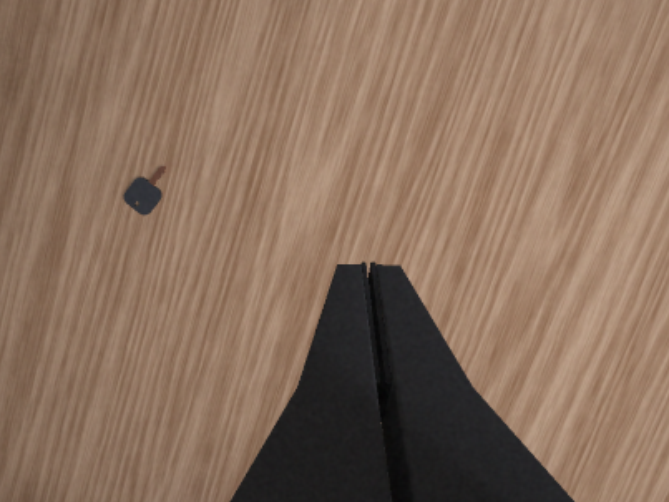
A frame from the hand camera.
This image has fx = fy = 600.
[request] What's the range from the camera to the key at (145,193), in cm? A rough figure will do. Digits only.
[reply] 48
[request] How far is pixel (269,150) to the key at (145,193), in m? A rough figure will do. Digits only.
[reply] 0.11
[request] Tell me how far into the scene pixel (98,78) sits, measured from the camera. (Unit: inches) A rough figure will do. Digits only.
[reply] 18
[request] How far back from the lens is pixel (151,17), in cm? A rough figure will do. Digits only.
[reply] 45
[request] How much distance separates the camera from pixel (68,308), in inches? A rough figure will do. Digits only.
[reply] 20
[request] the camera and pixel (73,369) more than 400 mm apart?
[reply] Yes
